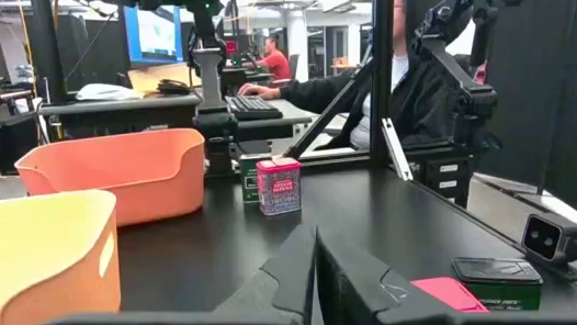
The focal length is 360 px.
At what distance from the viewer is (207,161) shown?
0.743m

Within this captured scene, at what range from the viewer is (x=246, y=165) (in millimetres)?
619

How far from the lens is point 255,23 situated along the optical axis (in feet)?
15.396

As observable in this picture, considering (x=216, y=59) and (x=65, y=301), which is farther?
(x=216, y=59)

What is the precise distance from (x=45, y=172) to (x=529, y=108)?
125.18 inches

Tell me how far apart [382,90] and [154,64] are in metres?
0.834

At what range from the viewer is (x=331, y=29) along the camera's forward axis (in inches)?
190.51

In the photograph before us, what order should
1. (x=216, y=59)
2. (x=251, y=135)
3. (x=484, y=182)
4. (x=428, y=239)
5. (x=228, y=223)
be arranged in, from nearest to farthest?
1. (x=428, y=239)
2. (x=228, y=223)
3. (x=216, y=59)
4. (x=251, y=135)
5. (x=484, y=182)

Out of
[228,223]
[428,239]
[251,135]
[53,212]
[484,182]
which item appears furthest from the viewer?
[484,182]

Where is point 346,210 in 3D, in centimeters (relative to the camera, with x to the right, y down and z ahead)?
(9.5, 7.9, 58.6)

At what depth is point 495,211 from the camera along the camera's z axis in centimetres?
252.1

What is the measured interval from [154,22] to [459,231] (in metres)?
1.182

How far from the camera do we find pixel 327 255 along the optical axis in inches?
3.35

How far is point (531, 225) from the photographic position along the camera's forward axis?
1.456ft

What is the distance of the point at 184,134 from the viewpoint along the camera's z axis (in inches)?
26.97

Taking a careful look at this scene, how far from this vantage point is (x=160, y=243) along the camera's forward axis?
0.505 m

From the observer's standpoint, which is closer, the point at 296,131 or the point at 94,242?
the point at 94,242

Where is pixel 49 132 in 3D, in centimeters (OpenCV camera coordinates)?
(-72.5, -9.2, 106.1)

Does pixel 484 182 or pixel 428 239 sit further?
pixel 484 182

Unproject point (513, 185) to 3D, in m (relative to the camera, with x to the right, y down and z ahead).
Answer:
(1.855, 0.186, 2.937)

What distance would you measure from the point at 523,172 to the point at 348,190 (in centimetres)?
285.0

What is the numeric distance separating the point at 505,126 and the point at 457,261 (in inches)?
123.57

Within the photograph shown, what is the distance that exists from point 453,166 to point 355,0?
4.482 m
